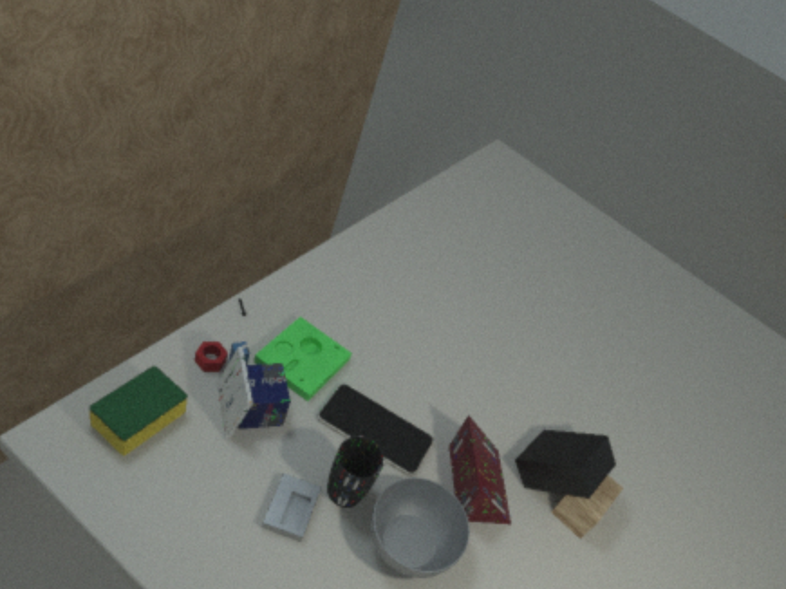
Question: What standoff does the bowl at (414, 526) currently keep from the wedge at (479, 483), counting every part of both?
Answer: 1.7 centimeters

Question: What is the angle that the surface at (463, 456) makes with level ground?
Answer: 90°

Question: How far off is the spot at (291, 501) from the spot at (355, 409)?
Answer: 17.1 centimeters

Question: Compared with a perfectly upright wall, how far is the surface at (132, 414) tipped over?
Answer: 90°

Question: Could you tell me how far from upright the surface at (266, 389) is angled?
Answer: 90°

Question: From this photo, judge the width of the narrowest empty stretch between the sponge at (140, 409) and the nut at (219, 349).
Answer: 6.1 centimeters

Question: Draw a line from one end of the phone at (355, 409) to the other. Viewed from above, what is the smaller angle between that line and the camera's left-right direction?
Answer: 27°

